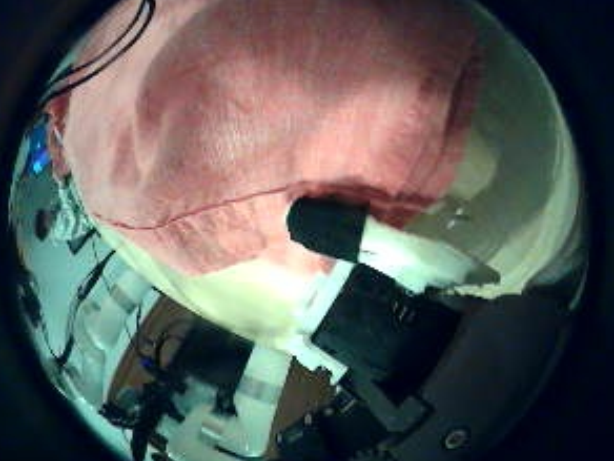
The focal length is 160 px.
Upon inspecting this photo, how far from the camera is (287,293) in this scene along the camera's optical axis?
0.108m

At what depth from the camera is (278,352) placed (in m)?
0.291

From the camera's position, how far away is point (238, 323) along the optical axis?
0.205 meters

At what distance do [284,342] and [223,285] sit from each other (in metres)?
0.161

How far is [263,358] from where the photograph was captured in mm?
273

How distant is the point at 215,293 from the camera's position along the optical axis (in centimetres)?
14.6

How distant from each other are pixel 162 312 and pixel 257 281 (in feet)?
6.142

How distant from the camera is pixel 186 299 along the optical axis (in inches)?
8.89

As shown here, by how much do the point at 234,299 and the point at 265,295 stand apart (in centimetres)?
5.1

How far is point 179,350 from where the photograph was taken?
0.287m

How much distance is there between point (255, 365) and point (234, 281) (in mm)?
292

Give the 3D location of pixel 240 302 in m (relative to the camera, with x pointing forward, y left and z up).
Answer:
(0.141, 0.065, -0.071)

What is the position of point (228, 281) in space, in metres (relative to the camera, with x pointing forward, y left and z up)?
(0.117, 0.063, -0.041)

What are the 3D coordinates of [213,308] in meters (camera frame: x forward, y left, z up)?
(0.193, 0.134, -0.114)

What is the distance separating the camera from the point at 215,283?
0.127 m

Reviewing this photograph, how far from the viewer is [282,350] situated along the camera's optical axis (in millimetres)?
282
